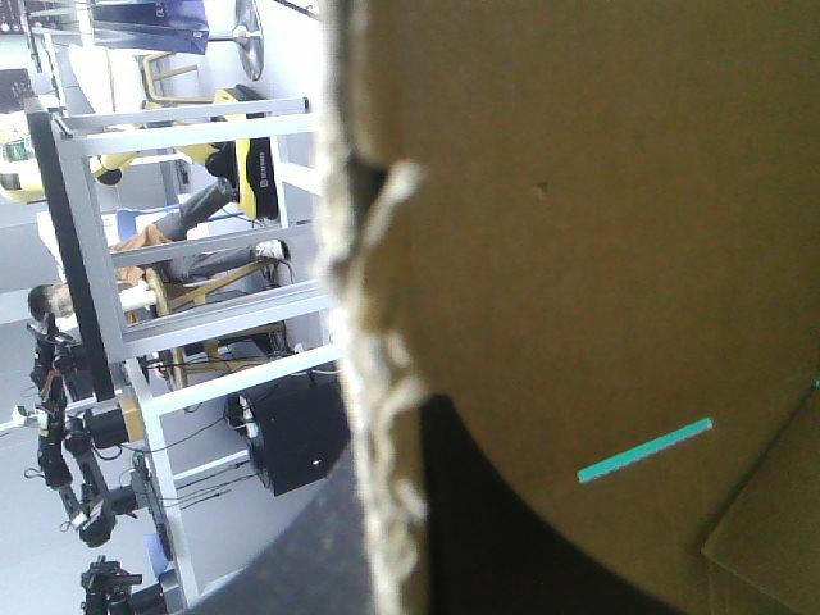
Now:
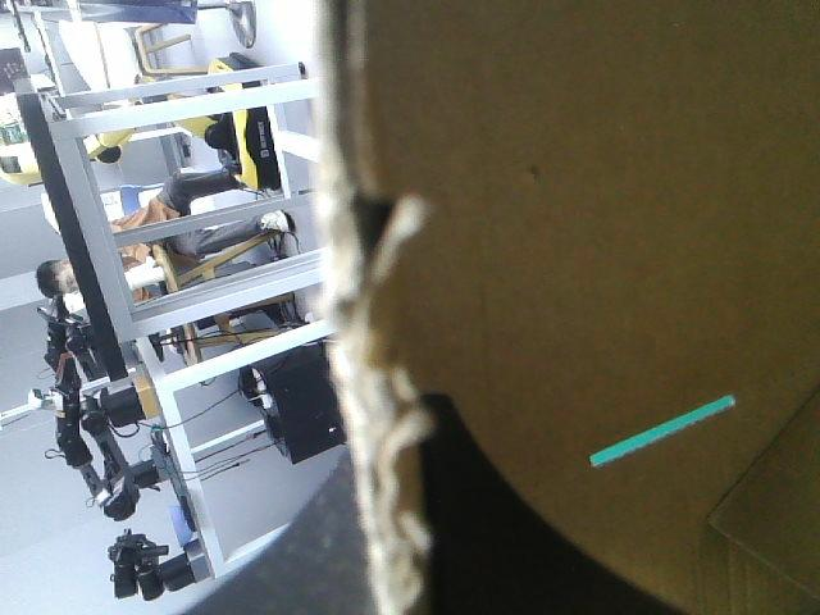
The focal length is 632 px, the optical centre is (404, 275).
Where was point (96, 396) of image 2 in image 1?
[80, 417]
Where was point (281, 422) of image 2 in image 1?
[265, 452]
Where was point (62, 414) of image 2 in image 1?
[45, 433]
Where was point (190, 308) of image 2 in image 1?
[179, 332]
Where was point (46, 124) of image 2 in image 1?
[54, 143]
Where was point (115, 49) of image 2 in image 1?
[123, 75]
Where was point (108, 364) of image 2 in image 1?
[95, 384]
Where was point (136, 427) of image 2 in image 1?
[118, 450]
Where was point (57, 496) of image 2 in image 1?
[31, 519]
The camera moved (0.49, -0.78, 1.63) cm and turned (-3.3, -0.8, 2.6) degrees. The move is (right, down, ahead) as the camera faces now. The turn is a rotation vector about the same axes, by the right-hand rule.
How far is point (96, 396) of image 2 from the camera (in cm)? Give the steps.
In image 1: (80, 417)
Lens distortion: small
Without the rotation = (80, 417) rotated by (3.3, 0.8, -2.6) degrees = (101, 392)
Shift in x = 101 - 96 = 5 px, too small to triangulate
Depth by eye ≈ 155.6 cm
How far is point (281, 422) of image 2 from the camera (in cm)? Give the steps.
In image 1: (265, 452)
Lens distortion: small
Without the rotation = (265, 452) rotated by (3.3, 0.8, -2.6) degrees = (283, 419)
Shift in y = 419 - 422 = -3 px, too small to triangulate
Depth by eye ≈ 184.3 cm
